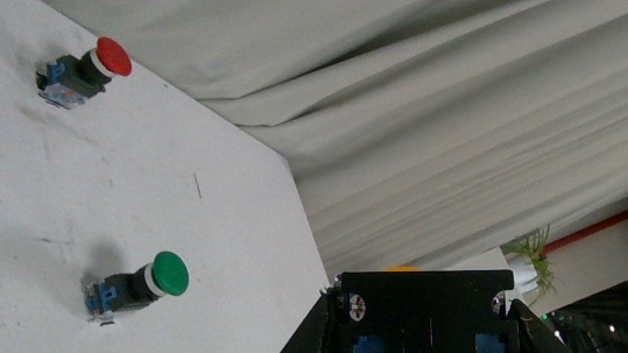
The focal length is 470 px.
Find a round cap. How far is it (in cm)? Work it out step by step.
Position in the image: (169, 268)
Edges: (170, 252), (170, 294)
Size in the image = 294 - 252 = 42 px
True size: about 3.4 cm
Distance from the camera = focal length * true size / size in the image = 470 * 3.4 / 42 = 38.0 cm
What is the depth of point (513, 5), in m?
0.70
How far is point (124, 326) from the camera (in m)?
0.40
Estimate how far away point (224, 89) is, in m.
0.69
